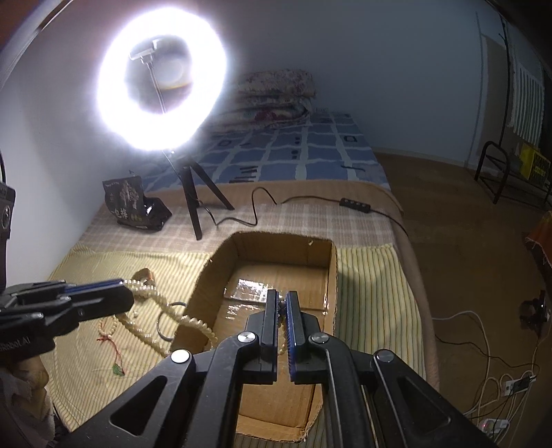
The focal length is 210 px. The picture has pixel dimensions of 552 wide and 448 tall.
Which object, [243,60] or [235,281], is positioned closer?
[235,281]

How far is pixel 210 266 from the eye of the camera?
29.7 centimetres

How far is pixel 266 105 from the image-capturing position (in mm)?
922

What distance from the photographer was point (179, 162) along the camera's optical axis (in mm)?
377

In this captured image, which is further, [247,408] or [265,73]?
[265,73]

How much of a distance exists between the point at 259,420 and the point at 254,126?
3.834 feet

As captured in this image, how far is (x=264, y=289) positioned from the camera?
318 mm

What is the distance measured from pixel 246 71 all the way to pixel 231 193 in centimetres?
121.4

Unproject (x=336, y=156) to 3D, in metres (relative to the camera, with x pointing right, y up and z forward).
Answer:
(0.207, 0.294, 0.691)

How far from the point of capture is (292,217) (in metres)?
0.444

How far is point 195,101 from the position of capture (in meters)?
0.277

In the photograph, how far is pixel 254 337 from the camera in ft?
0.258

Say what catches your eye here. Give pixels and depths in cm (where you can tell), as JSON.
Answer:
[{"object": "wooden floor", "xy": [466, 242]}, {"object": "box", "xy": [333, 272], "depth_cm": 27.4}, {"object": "long cream bead necklace", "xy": [163, 304]}]

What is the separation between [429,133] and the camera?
1207mm

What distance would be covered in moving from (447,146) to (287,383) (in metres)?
1.978

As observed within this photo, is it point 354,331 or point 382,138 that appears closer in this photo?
point 354,331

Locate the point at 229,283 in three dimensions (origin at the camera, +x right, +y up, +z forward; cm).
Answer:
(-7.7, -7.0, 33.3)

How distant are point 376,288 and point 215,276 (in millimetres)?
244
